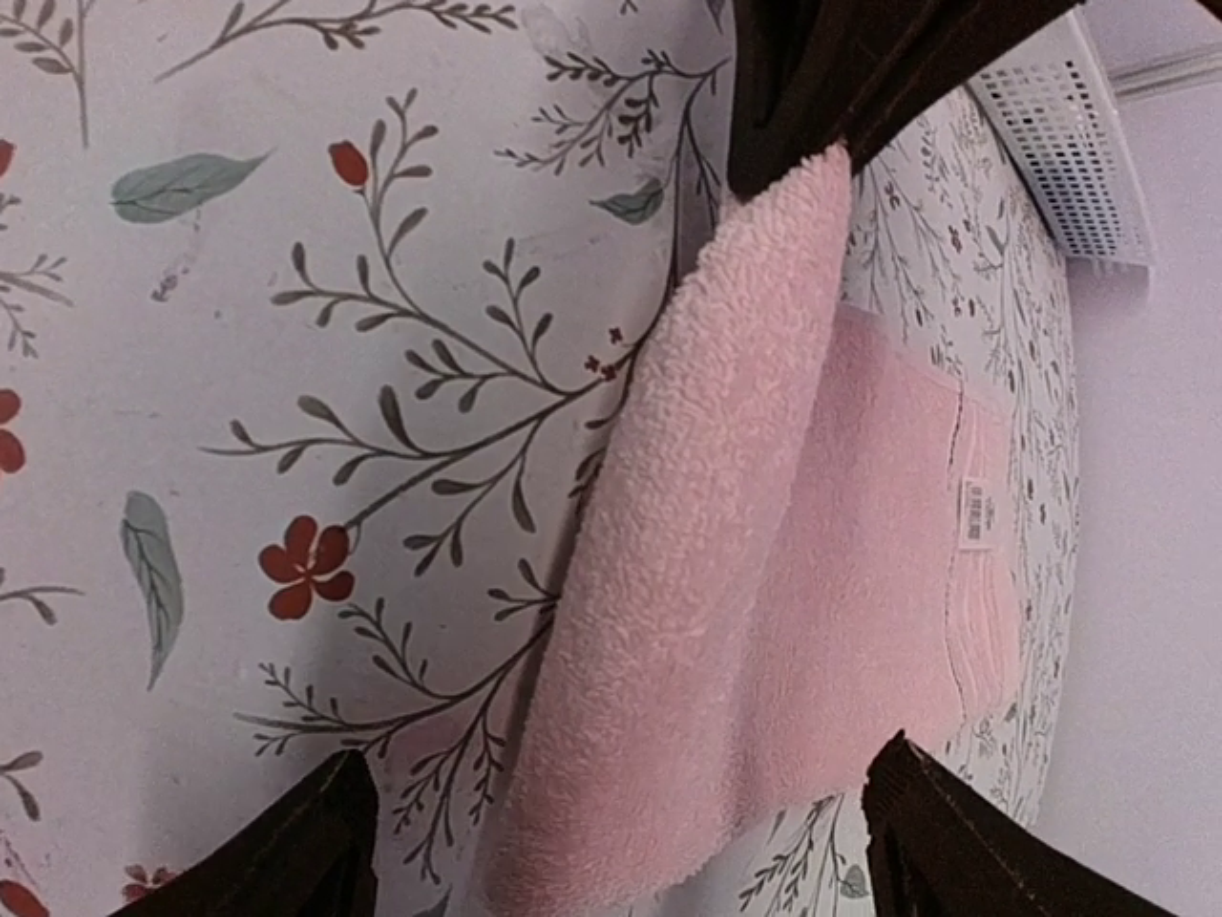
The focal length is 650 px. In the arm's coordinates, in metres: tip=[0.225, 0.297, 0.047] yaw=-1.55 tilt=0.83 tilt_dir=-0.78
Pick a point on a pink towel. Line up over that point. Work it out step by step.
Pink towel: at (778, 606)
Spot straight below the gripper: (601, 777)
Error right in the picture ~ 0.081 m
Error up in the picture ~ 0.017 m
Picture right, in the arm's axes = (cos(yaw), sin(yaw)) = (cos(-1.55), sin(-1.55)) = (0.021, -1.000)
Picture up, in the arm's axes = (-sin(yaw), cos(yaw)) = (1.000, 0.021)
Move = error right * picture right + error up * picture up = 0.081 * (0.021, -1.000) + 0.017 * (1.000, 0.021) = (0.019, -0.081) m
Target = tip + move = (0.225, 0.297) + (0.019, -0.081) = (0.244, 0.216) m
Length of the move = sqrt(0.019**2 + (-0.081)**2) = 0.083 m
Already lined up (within 0.02 m)? 0.083 >= 0.02, so no
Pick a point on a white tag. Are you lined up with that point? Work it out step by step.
White tag: at (978, 507)
Spot straight below the gripper: (601, 777)
Error right in the picture ~ 0.249 m
Error up in the picture ~ 0.042 m
Picture right, in the arm's axes = (cos(yaw), sin(yaw)) = (cos(-1.55), sin(-1.55)) = (0.021, -1.000)
Picture up, in the arm's axes = (-sin(yaw), cos(yaw)) = (1.000, 0.021)
Move = error right * picture right + error up * picture up = 0.249 * (0.021, -1.000) + 0.042 * (1.000, 0.021) = (0.047, -0.248) m
Target = tip + move = (0.225, 0.297) + (0.047, -0.248) = (0.272, 0.049) m
Length of the move = sqrt(0.047**2 + (-0.248)**2) = 0.252 m
Lined up (within 0.02 m)? 0.252 >= 0.02, so no
